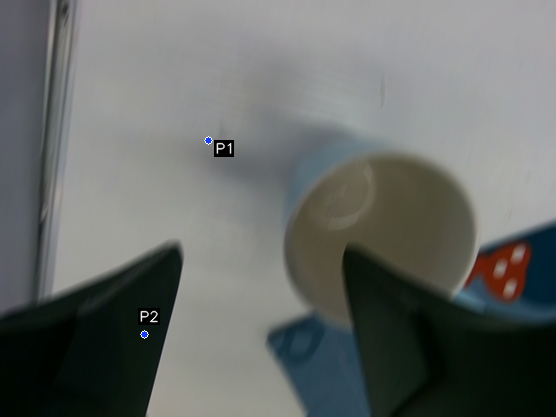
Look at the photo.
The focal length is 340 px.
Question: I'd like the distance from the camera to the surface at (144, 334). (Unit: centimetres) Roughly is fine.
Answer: 11 centimetres.

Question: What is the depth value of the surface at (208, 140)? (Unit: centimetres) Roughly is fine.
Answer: 23 centimetres.

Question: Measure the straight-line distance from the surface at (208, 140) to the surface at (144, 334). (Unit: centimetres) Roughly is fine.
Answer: 15 centimetres.

